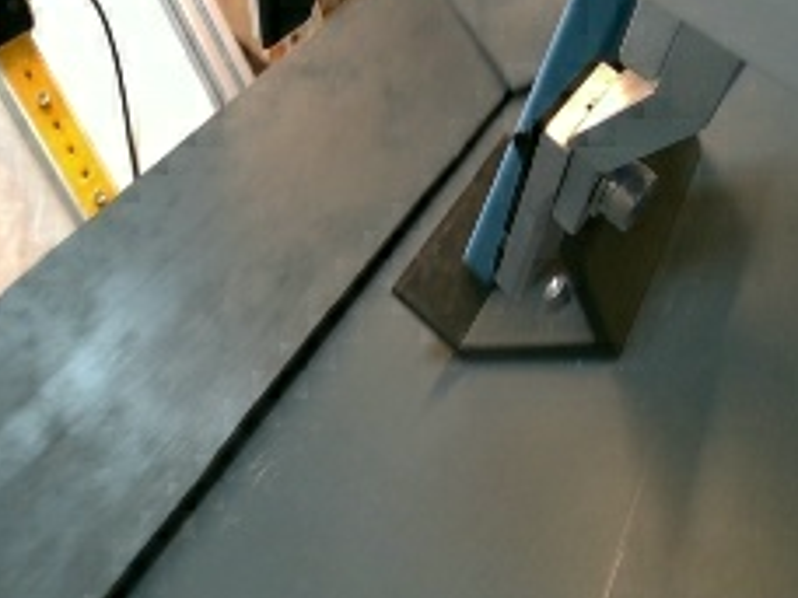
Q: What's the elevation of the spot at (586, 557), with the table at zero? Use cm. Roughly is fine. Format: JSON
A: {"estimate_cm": 0}
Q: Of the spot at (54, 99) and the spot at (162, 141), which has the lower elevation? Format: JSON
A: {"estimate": "spot at (162, 141)"}
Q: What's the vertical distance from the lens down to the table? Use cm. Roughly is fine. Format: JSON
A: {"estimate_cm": 13}
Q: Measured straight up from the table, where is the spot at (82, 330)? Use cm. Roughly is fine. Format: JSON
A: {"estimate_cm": 10}
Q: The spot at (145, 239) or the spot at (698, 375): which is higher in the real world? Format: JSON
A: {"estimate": "spot at (145, 239)"}
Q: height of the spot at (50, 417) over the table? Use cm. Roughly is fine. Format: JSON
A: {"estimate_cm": 8}
